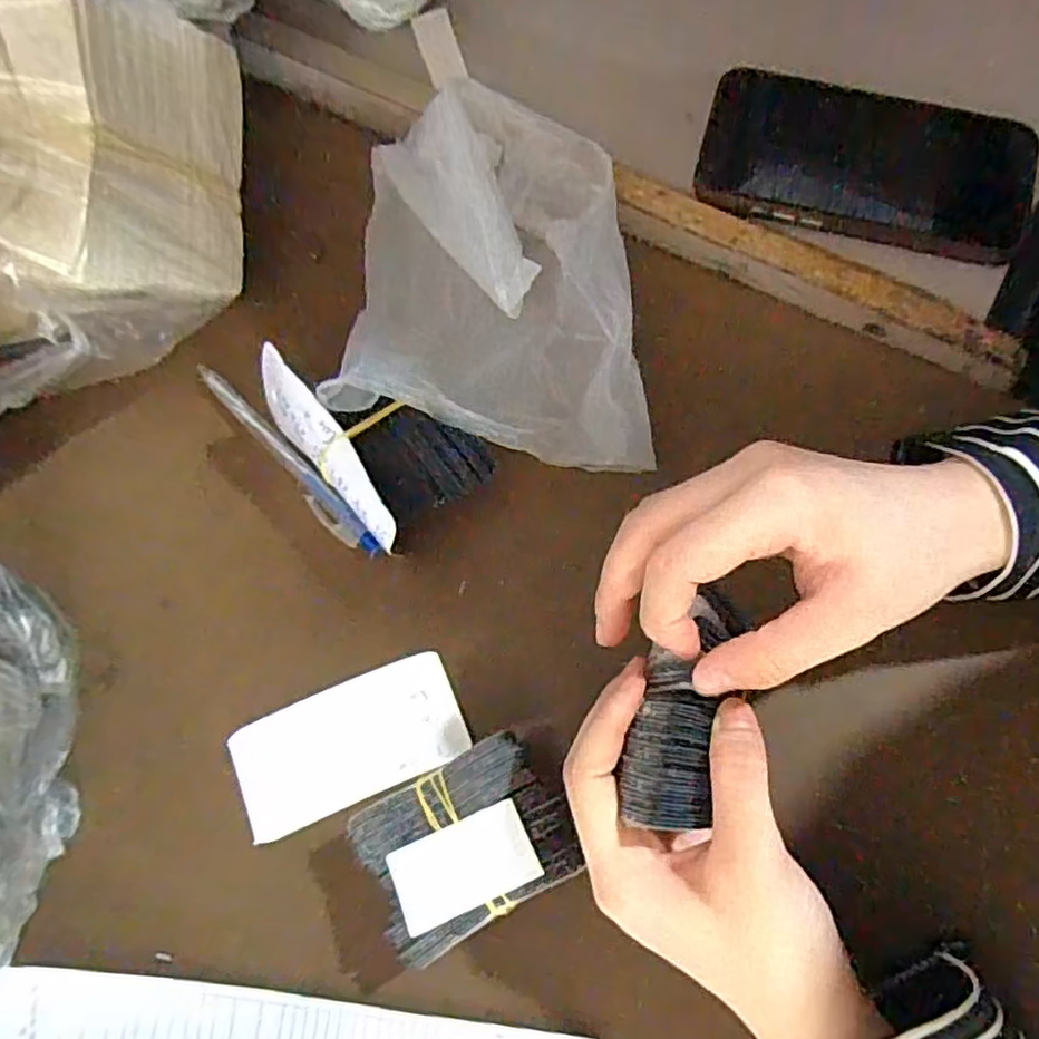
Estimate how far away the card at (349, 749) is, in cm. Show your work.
Edges: (240, 795), (456, 697)
Physical size across the line of sight ≈ 10.5 cm
Size in the image = sqrt((456 - 240)^2 + (795 - 697)^2) = 237 px
Focal length ≈ 740 px
Distance = focal length * physical size / size in the image = 740 * 10.5 / 237 = 32.8 cm
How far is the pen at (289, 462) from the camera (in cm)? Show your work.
Edges: (207, 368), (370, 554)
Physical size across the line of sight ≈ 12.1 cm
Size in the image = sqrt((370 - 207)^2 + (554 - 368)^2) = 247 px
Distance = focal length * physical size / size in the image = 740 * 12.1 / 247 = 36.3 cm
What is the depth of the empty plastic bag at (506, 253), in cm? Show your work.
Edges: (487, 87), (487, 443)
Physical size across the line of sight ≈ 16.9 cm
Size in the image = 443 - 87 = 356 px
Distance = focal length * physical size / size in the image = 740 * 16.9 / 356 = 35.1 cm
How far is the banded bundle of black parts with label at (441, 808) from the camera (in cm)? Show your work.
Edges: (365, 872), (557, 763)
Physical size across the line of sight ≈ 8.9 cm
Size in the image = sqrt((557 - 365)^2 + (872 - 763)^2) = 221 px
Distance = focal length * physical size / size in the image = 740 * 8.9 / 221 = 29.8 cm
